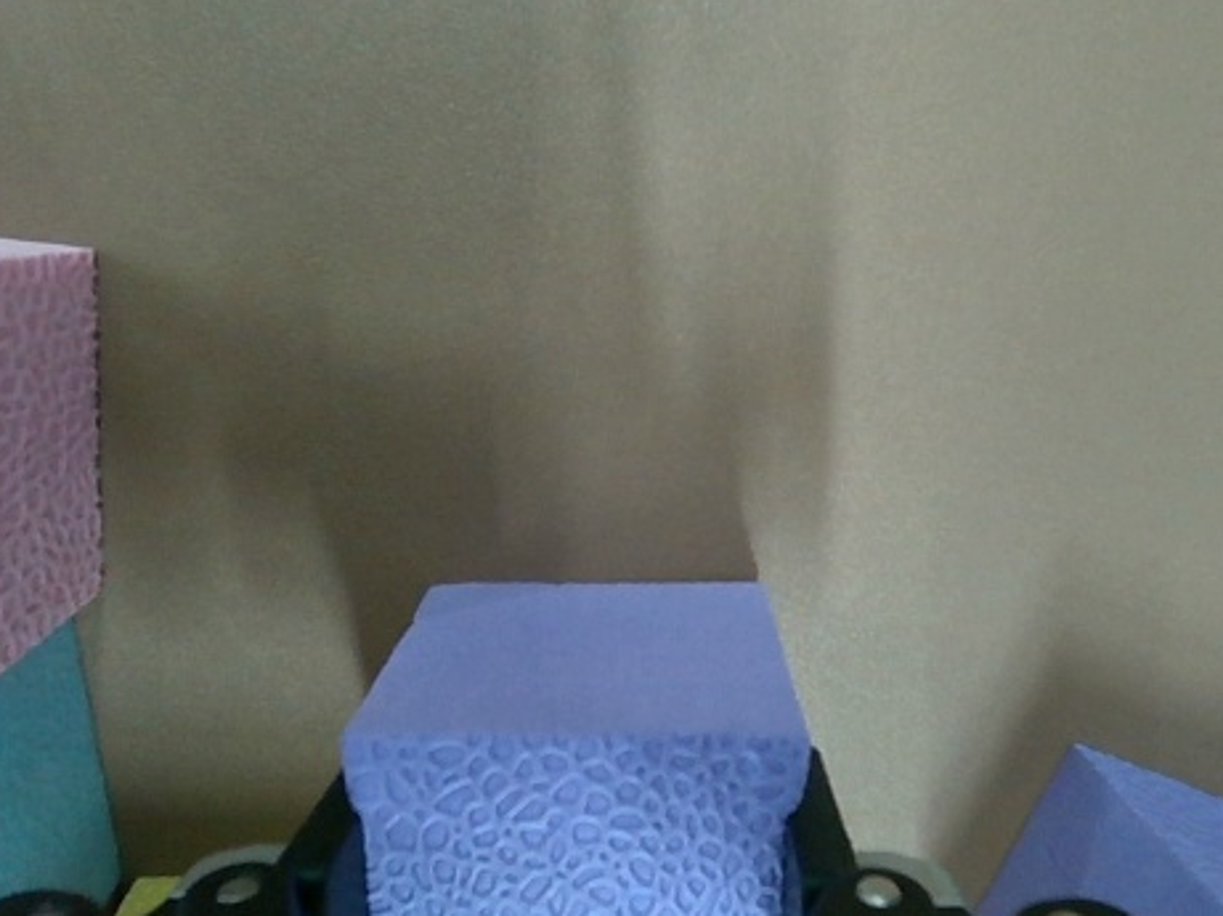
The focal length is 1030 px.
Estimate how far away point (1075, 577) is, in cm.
19.2
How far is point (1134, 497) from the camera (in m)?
0.190
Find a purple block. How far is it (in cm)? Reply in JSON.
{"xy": [574, 758], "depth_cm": 13.2}
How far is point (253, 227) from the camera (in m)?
0.167
